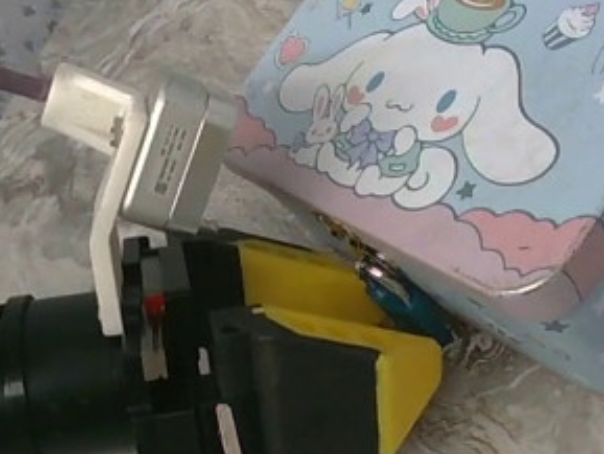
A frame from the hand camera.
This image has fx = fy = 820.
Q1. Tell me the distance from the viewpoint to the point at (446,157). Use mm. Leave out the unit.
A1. 216

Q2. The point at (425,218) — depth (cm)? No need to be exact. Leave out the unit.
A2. 21

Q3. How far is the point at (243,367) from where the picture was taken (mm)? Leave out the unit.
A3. 211

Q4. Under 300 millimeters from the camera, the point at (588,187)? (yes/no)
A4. Yes

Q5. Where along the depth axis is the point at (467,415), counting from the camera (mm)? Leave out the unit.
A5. 273

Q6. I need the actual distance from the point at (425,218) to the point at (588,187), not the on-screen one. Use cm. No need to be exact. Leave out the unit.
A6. 4

